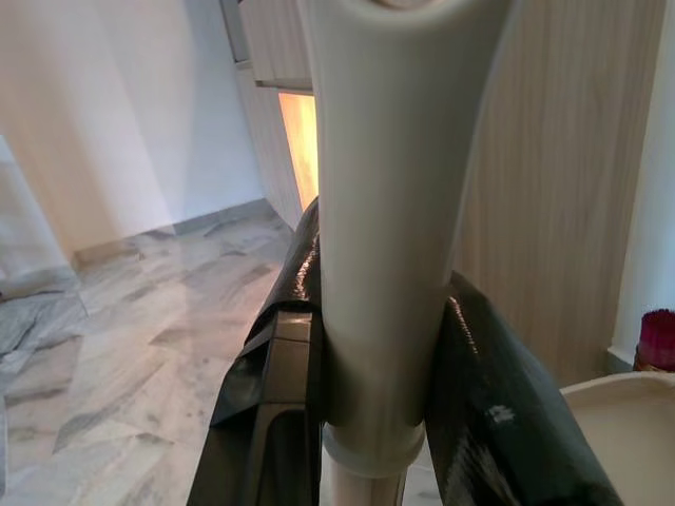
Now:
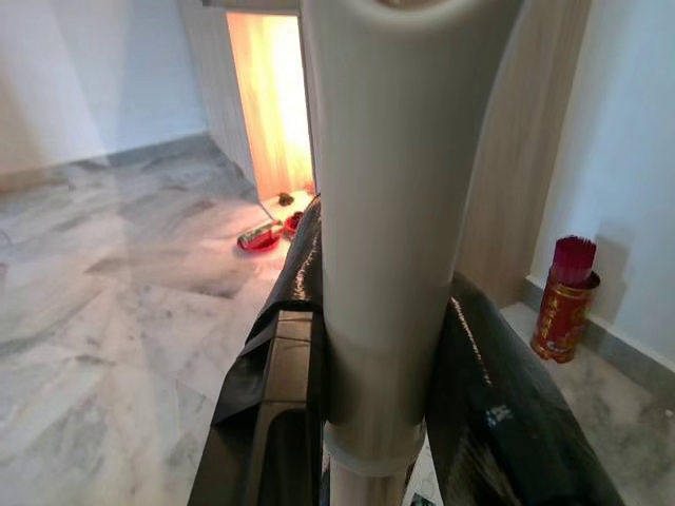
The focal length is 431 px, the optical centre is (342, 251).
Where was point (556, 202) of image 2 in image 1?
[636, 268]
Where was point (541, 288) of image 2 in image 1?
[628, 363]
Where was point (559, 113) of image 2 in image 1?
[630, 174]
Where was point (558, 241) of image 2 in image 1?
[645, 316]
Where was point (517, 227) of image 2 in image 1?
[592, 296]
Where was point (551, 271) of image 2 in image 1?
[638, 350]
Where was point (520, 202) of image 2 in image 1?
[593, 270]
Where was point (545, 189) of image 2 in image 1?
[622, 254]
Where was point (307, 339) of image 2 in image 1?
on the gripper
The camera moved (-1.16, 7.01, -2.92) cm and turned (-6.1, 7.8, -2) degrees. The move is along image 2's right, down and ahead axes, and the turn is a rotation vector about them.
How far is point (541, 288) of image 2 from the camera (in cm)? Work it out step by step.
Match in image 1: (628, 363)
Lens distortion: small
With the camera's turn undone = (628, 363) rotated by (6.1, -7.8, 2) degrees = (542, 317)
Shift in y = 317 - 288 = 29 px
Pixels from centre = 317 - 251 = 66 px
Depth = (focal length * move down - pixels from centre * move ahead) / shift = (431 * 7.01 - 66 * (-2.92)) / 29 = (3021.31 - (-192.72)) / 29 = 3214.03 / 29 = 110.8 cm
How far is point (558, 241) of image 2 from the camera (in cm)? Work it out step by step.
Match in image 1: (645, 316)
Lens distortion: small
With the camera's turn undone = (645, 316) rotated by (6.1, -7.8, 2) degrees = (560, 275)
Shift in y = 275 - 241 = 34 px
Pixels from centre = 275 - 251 = 24 px
Depth = (focal length * move down - pixels from centre * move ahead) / shift = (431 * 7.01 - 24 * (-2.92)) / 34 = (3021.31 - (-70.08)) / 34 = 3091.39 / 34 = 90.9 cm
